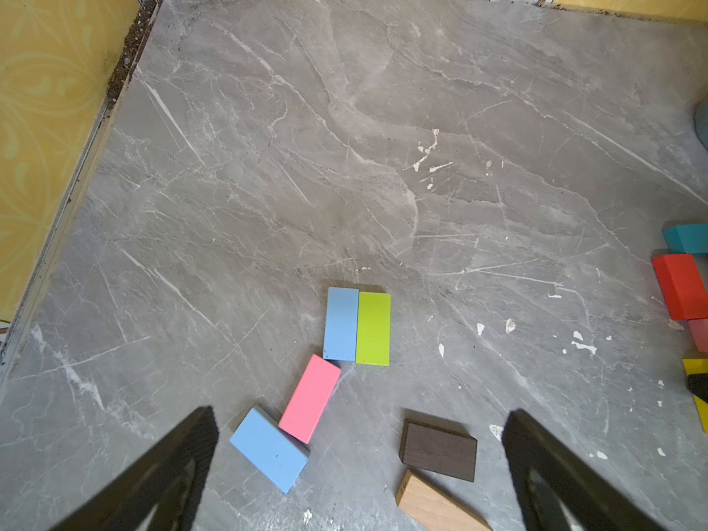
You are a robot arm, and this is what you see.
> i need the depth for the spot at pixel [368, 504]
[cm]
Approximately 24.9 centimeters
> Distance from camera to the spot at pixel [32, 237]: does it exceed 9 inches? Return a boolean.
True
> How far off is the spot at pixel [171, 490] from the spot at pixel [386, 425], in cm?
Approximately 21.1 centimeters
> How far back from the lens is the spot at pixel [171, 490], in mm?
Approximately 84 millimeters
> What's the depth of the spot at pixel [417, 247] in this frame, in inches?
Approximately 12.1 inches
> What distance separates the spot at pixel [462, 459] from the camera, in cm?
Approximately 24.6 centimeters
